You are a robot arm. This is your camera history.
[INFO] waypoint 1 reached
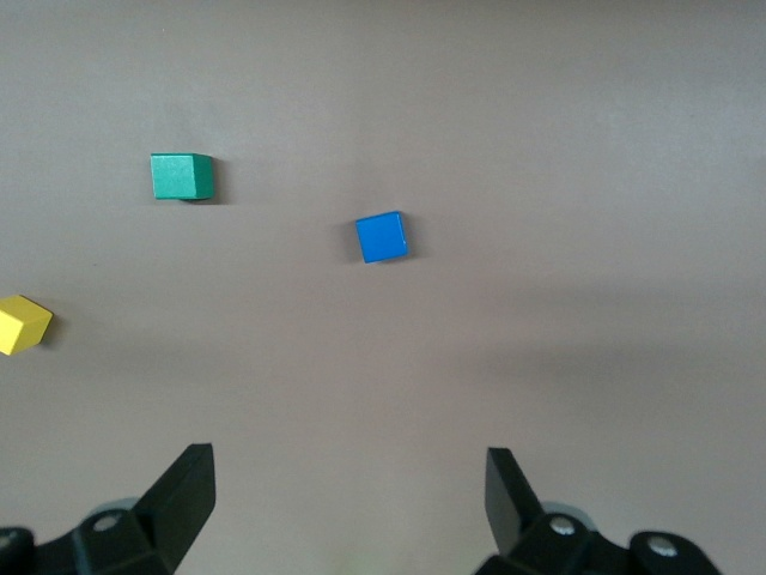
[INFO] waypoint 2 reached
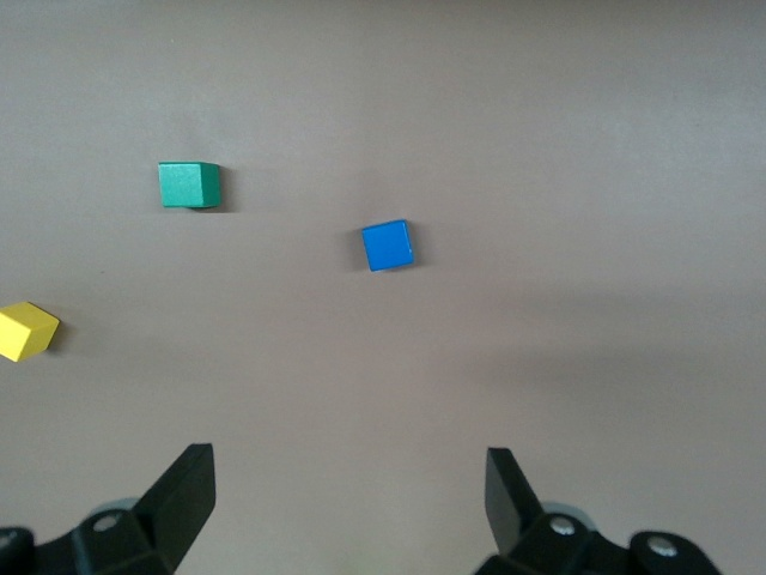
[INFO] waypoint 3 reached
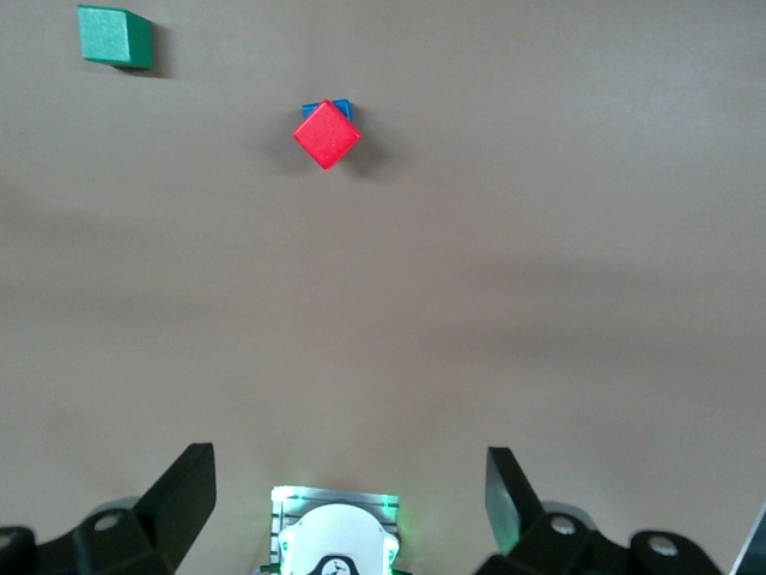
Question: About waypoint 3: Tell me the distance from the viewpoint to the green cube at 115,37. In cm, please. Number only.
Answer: 46.0

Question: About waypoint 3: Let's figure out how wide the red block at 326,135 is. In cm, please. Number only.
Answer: 5.1

